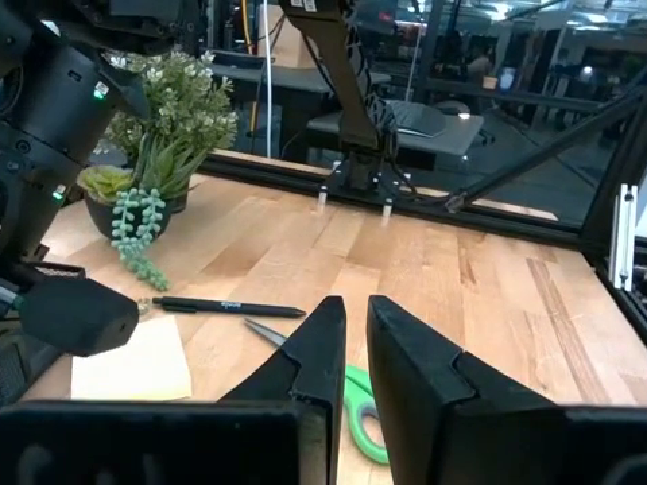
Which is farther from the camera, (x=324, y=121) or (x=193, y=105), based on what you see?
(x=324, y=121)

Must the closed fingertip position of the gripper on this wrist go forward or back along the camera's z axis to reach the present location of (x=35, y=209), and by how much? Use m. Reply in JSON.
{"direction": "forward", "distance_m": 0.108}

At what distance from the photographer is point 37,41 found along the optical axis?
0.671 ft

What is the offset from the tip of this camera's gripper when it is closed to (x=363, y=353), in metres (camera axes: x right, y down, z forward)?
(0.029, 0.078, 0.275)

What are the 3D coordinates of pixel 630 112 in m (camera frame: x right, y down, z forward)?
(0.404, -0.172, 0.587)

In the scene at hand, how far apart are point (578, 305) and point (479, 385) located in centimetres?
53.9

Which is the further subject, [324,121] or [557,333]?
[324,121]

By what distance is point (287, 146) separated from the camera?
106.0cm

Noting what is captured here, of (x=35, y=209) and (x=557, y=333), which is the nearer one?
(x=35, y=209)

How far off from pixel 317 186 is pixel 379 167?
4.21 inches

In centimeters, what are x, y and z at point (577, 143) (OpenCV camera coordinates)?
(35.2, -13.7, 61.6)

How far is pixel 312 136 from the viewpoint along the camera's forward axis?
1.028 m

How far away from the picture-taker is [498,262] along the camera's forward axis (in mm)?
603

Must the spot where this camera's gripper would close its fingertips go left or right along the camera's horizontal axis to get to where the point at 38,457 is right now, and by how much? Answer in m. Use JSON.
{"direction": "left", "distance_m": 0.029}

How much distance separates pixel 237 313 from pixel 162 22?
0.256 m

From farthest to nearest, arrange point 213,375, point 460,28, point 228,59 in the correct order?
1. point 460,28
2. point 228,59
3. point 213,375

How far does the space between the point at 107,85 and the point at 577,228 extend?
68.6 centimetres

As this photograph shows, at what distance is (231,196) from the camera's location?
69.2 centimetres

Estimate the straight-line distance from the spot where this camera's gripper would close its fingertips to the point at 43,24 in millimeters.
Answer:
211

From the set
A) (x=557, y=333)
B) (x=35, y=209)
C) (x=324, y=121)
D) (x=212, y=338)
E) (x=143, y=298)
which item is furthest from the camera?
(x=324, y=121)

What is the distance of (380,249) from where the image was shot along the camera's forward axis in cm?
58.6

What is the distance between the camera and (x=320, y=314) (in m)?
0.095

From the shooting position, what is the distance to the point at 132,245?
45.0 centimetres

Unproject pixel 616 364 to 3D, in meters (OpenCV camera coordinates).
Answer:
(0.281, 0.117, 0.425)

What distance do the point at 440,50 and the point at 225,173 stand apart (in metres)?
2.830

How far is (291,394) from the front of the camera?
6.1cm

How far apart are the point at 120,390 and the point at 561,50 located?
3573mm
